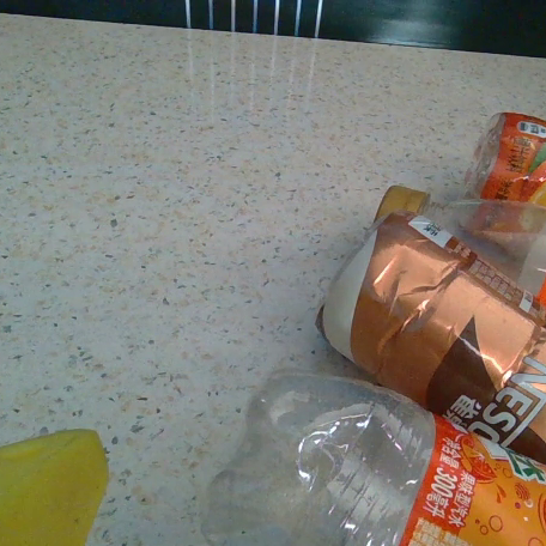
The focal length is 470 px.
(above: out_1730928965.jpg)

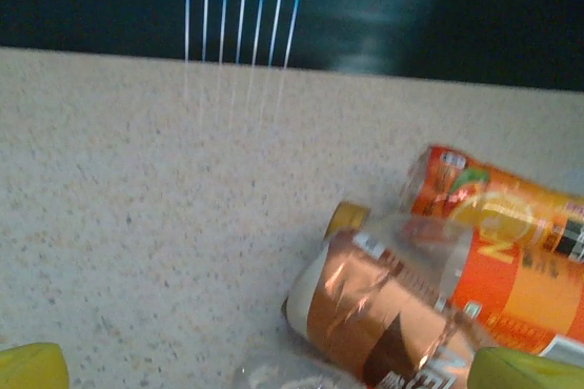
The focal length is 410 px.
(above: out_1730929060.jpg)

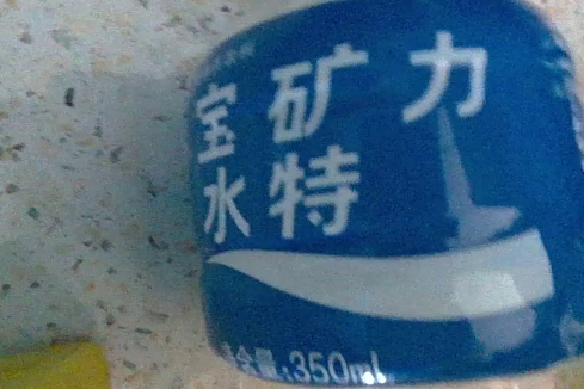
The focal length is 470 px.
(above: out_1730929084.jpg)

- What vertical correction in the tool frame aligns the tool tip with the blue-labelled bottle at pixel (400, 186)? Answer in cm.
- Up: 5.0 cm
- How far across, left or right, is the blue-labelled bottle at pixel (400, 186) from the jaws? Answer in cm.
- Right: 0.8 cm
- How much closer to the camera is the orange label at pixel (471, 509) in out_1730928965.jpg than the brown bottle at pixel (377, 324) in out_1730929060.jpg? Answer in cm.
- 6.2 cm
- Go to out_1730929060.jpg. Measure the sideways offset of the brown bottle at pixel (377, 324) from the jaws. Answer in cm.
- Right: 4.6 cm
